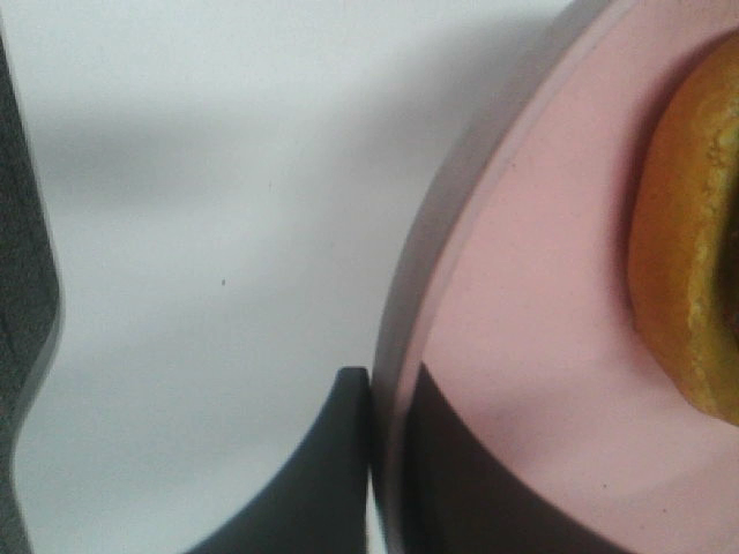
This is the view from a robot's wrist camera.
1. Taking depth into account, what's the distance between the burger located at <681, 231> and the pink plate located at <519, 300>? In cm, please.
Around 3.5 centimeters.
2. closer one? the pink plate located at <519, 300> / pixel <66, 492>
The pink plate located at <519, 300>.
3. Depth to the burger located at <681, 231>, please. In cm, please.
Around 11.8 centimeters.
4. Find the depth of pixel <44, 352>. In cm, please.
Around 17.6 centimeters.
5. If you measured from the camera, would pixel <52, 454> or pixel <51, 125> be closer?
Pixel <51, 125>.
6. Check whether pixel <283, 246> lies at a greater depth than pixel <554, 411>. True or false?
True.
7. the camera and pixel <547, 434> less than 6 centimeters apart? True or false?
False.
